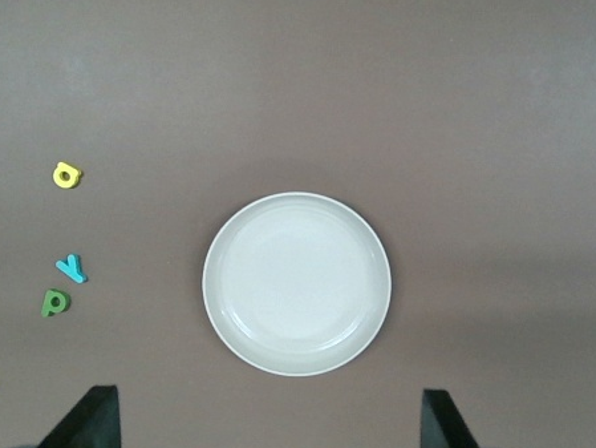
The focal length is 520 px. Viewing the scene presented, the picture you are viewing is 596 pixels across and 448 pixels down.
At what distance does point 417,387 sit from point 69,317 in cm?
39.7

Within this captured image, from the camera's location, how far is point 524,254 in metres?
0.55

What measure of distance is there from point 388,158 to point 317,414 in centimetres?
29.5

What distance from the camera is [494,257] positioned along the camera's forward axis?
54.8cm

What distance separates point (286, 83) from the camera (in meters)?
0.54

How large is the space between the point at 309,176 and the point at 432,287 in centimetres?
17.9

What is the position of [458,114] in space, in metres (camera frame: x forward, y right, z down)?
(0.530, 0.168, -0.114)

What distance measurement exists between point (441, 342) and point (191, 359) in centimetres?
27.8

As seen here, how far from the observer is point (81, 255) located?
1.877 ft

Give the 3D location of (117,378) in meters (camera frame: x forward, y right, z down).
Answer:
(0.590, -0.205, 0.175)

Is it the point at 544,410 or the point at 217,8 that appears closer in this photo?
the point at 217,8

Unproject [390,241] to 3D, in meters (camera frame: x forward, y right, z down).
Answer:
(0.552, 0.100, 0.018)

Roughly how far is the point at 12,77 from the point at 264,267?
1.109ft

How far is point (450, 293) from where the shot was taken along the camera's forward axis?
556 mm

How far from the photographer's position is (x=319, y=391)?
1.899 feet

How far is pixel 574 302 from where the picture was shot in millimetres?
550

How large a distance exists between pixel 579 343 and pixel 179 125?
1.620ft

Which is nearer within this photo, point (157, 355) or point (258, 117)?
point (258, 117)

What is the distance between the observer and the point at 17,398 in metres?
0.60

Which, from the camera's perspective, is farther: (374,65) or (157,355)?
(157,355)

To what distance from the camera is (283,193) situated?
526 mm
